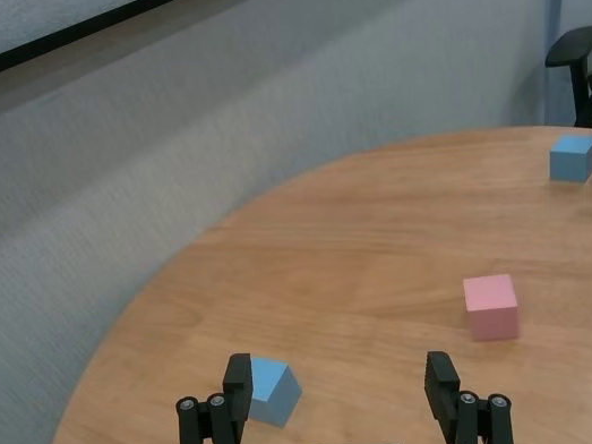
farther from camera: the black office chair at column 575, row 48 or the spot at column 192, row 407?
A. the spot at column 192, row 407 B. the black office chair at column 575, row 48
B
i need the depth for the spot at column 539, row 219
A. 20.7 inches B. 10.0 inches C. 14.4 inches D. 7.0 inches
C
Looking at this photo, is the spot at column 185, row 271 farther from the camera than the spot at column 10, row 240?
A. Yes B. No
A
Depth estimate for the spot at column 472, row 9, please.
A. 35.8 inches B. 18.4 inches
A
Estimate the camera's range to the spot at column 302, row 404.
A. 5.8 inches B. 11.6 inches C. 23.3 inches D. 2.9 inches
B
how far is the black office chair at column 575, row 48 from the spot at column 185, row 271 in real life
A. 42.0 inches B. 116.4 inches C. 194.0 inches D. 69.9 inches
A
Please estimate how far the spot at column 61, row 275 lies from the spot at column 472, row 9.
A. 10.8 inches B. 16.0 inches C. 23.8 inches D. 35.3 inches
D
Distance of the spot at column 61, row 275 from the lens?
A. 7.8 inches B. 11.6 inches C. 26.0 inches D. 17.4 inches
D
